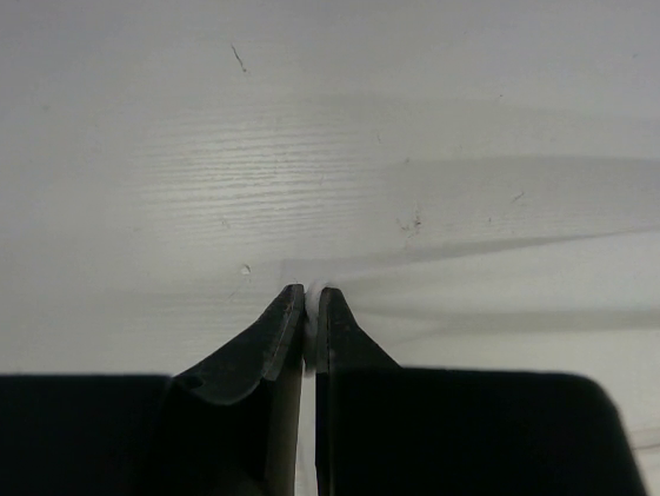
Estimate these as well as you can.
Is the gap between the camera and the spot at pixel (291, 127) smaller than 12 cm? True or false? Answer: false
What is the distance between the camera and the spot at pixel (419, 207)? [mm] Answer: 257 mm
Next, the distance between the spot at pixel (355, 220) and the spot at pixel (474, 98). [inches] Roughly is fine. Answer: 4 in
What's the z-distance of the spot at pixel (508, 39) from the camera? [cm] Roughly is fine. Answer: 26 cm
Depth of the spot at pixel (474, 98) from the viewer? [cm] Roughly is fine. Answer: 26 cm
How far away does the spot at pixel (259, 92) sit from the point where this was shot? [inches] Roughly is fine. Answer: 10 in
